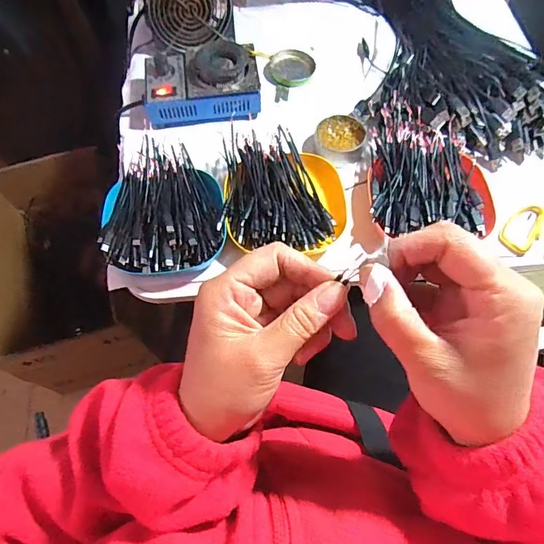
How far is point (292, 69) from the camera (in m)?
0.58
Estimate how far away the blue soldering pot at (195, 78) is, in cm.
53.8
